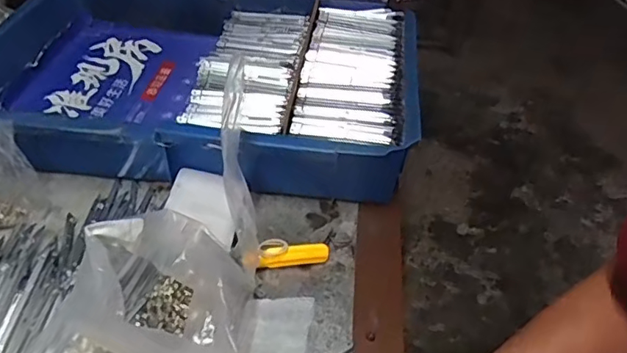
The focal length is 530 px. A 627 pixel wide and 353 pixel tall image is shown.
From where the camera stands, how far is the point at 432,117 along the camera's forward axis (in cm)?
149.5

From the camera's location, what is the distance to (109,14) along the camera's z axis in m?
0.662

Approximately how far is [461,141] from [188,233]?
1.239 meters

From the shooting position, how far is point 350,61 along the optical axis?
53.1 cm

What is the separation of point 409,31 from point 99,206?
14.49 inches

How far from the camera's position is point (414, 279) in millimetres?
1169

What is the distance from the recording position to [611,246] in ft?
3.964

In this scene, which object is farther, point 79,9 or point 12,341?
point 79,9

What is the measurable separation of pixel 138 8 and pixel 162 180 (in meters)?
0.274

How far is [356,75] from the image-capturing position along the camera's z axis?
0.509 m

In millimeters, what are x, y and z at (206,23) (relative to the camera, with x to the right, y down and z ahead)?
(-130, -189, 648)

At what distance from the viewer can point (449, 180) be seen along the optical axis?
4.573ft

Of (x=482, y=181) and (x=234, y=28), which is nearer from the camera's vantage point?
(x=234, y=28)

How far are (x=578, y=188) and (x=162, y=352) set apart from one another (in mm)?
1290

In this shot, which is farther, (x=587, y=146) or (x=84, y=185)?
(x=587, y=146)

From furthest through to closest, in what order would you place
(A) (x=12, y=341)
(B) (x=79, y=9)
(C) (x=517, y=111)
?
1. (C) (x=517, y=111)
2. (B) (x=79, y=9)
3. (A) (x=12, y=341)

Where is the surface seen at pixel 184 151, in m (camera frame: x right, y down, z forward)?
(-0.109, -0.022, 0.455)

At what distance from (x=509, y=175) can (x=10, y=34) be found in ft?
3.935

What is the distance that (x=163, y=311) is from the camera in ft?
1.310

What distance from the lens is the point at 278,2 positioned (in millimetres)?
624

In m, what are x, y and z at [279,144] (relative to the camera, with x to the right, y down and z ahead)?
(-0.027, -0.026, 0.431)

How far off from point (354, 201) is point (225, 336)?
19.3 cm

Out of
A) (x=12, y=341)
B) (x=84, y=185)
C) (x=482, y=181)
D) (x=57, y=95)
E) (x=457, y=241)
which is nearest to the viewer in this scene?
(x=12, y=341)
